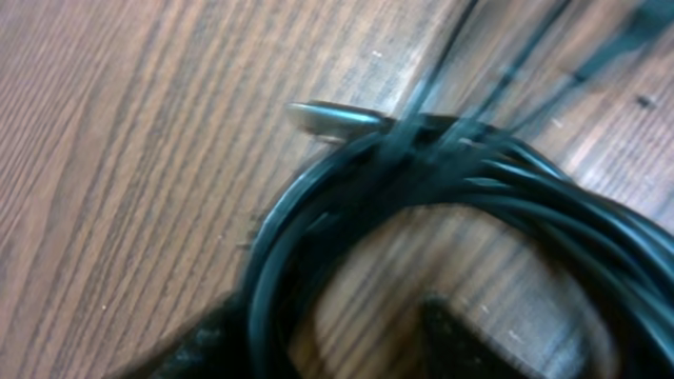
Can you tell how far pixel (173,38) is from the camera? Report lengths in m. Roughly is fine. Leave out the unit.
0.14
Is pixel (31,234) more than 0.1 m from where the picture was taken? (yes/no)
Yes.
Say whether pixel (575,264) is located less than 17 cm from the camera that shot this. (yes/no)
Yes.
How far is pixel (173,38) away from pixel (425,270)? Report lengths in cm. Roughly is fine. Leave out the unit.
13
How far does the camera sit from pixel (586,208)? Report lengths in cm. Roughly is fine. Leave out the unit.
8
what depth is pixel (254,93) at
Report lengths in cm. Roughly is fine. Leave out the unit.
12
